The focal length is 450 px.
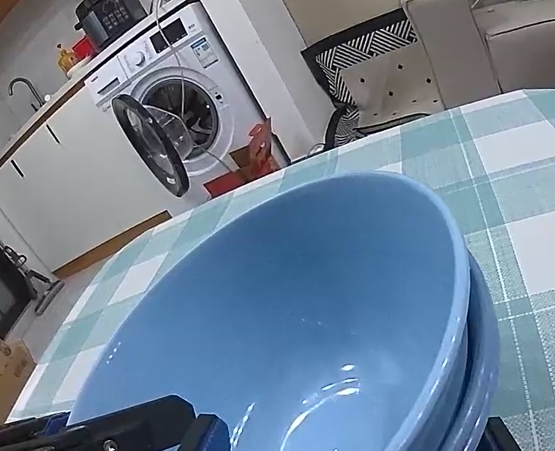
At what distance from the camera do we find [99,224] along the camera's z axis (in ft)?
7.770

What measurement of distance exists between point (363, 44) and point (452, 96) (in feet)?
2.697

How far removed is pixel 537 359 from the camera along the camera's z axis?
179 millimetres

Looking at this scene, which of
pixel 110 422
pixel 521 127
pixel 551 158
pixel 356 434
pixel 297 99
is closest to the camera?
pixel 110 422

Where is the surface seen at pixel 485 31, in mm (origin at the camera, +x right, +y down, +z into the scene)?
(591, -624, 1175)

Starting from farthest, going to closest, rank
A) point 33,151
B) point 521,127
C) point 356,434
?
1. point 33,151
2. point 521,127
3. point 356,434

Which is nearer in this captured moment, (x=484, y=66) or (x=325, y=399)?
(x=325, y=399)

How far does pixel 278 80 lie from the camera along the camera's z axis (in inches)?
64.84

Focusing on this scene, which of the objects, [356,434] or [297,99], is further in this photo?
[297,99]

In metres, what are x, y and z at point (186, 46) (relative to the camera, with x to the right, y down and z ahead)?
(-0.361, -0.688, 1.593)

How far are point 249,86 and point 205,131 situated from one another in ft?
0.845

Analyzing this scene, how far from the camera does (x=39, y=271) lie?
2615 mm

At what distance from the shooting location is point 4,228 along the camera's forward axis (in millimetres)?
2469

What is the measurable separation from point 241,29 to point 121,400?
1.604 meters

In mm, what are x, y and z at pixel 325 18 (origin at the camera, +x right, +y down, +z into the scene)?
(188, -991, 1965)

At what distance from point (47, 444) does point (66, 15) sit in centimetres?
275.9

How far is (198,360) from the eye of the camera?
20.5cm

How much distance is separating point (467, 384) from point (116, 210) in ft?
7.751

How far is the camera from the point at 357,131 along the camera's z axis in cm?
193.2

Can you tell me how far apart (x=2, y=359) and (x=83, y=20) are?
139.5 cm

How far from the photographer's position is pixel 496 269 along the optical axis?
242 millimetres

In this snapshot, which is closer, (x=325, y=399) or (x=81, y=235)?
(x=325, y=399)

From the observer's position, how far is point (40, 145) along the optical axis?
213.1cm
